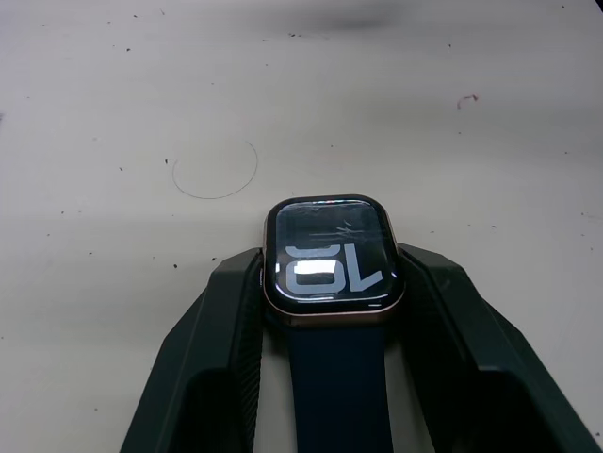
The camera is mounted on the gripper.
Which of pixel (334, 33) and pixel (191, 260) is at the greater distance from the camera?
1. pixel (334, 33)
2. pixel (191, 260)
1.
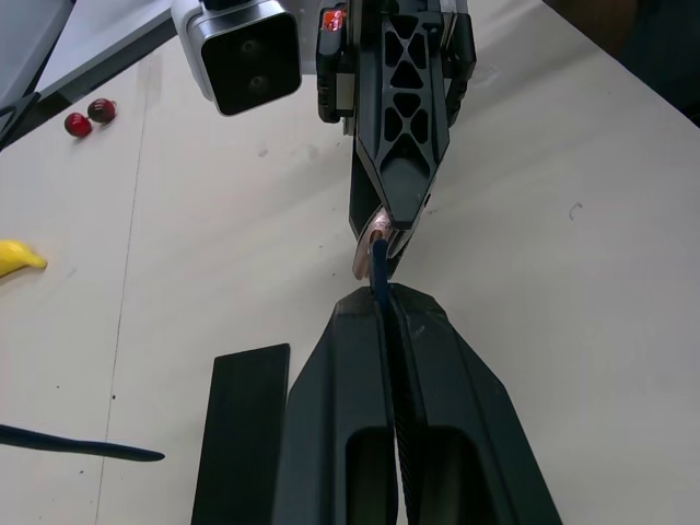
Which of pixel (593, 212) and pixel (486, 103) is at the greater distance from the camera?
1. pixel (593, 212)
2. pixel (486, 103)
2.
